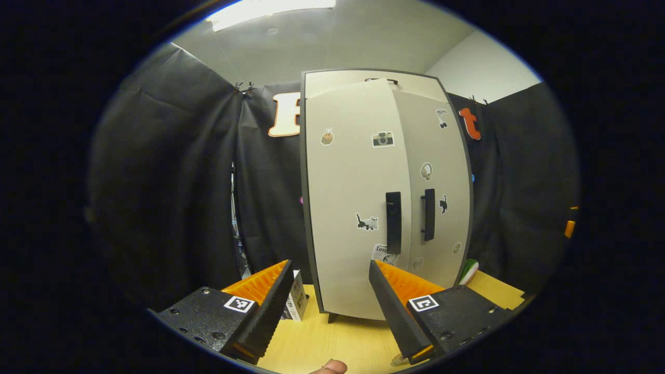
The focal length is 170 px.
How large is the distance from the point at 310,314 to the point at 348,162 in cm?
72.8

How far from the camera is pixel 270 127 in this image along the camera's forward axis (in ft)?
2.558

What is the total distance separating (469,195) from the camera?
1.251 ft

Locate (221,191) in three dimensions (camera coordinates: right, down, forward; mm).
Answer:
(-518, 10, 658)

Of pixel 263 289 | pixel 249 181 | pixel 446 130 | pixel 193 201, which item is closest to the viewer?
pixel 263 289

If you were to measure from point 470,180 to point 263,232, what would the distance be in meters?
0.921

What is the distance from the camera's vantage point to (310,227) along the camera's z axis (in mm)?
416

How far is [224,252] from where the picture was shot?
62.9 cm

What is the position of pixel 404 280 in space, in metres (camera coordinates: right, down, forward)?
(0.054, 0.075, 0.097)

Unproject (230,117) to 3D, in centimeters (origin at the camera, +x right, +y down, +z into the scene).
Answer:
(-54.0, -43.7, 68.5)

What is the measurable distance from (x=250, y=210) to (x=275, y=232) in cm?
18.4

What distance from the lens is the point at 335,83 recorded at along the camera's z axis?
1.476ft

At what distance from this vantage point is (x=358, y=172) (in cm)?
35.7

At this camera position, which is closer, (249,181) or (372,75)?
(372,75)

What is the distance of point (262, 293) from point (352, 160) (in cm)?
33.5

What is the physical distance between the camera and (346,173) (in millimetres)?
373

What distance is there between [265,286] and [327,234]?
31.8 centimetres

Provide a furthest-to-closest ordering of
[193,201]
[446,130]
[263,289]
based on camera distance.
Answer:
[193,201] > [446,130] > [263,289]

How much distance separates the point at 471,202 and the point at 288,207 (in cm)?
76.6

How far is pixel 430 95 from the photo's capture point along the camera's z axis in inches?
16.63

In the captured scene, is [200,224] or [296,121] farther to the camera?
[296,121]

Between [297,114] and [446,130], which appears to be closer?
[446,130]

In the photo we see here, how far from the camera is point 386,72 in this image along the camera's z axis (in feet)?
1.437
